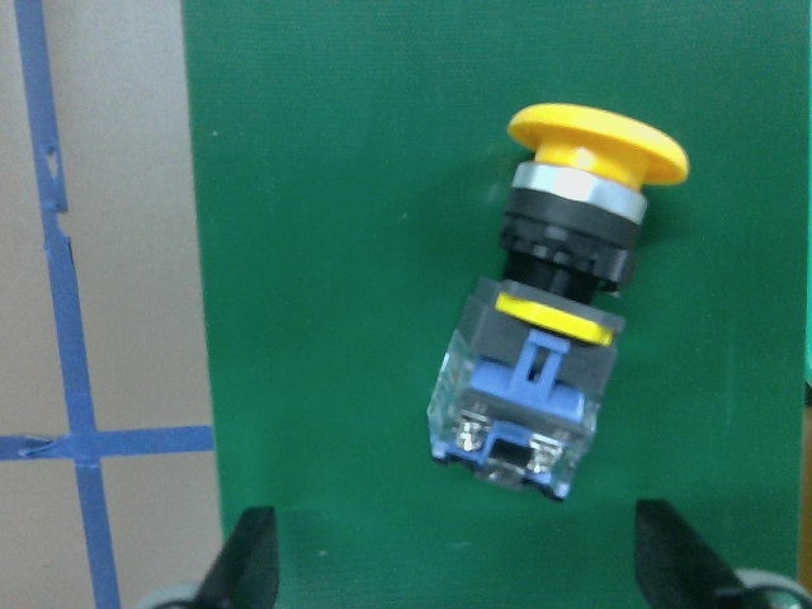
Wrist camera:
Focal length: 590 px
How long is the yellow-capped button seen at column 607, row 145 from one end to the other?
0.038 m.
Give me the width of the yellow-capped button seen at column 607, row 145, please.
0.012 m.
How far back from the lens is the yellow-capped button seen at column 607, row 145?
0.117 m.
